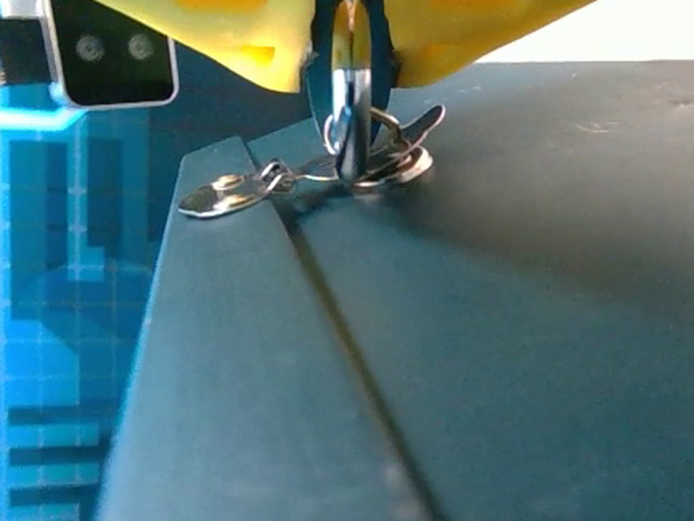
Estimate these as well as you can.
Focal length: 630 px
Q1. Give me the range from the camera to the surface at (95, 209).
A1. approx. 625 mm

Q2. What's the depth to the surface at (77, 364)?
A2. approx. 638 mm

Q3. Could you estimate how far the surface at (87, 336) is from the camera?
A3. approx. 637 mm

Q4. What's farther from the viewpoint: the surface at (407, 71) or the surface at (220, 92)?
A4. the surface at (220, 92)

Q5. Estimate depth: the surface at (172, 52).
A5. approx. 231 mm

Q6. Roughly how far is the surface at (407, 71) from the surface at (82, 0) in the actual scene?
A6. approx. 182 mm

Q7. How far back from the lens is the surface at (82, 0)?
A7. approx. 221 mm

